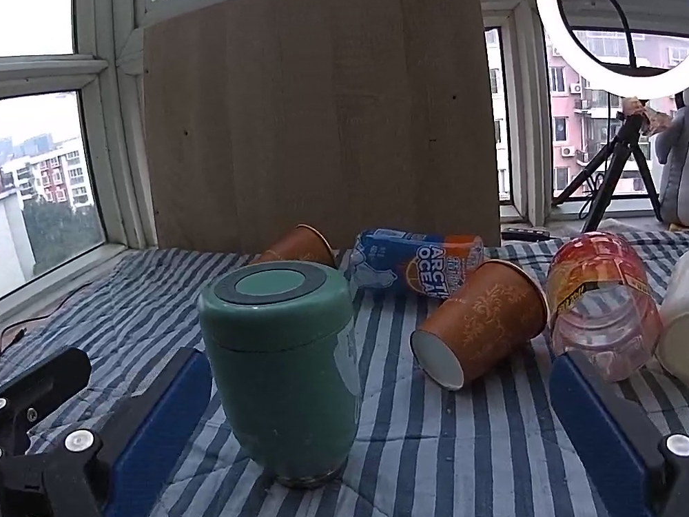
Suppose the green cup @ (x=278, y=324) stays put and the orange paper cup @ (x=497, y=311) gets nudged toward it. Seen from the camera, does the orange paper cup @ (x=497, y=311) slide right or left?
left
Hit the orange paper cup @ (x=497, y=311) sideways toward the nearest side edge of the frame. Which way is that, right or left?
right
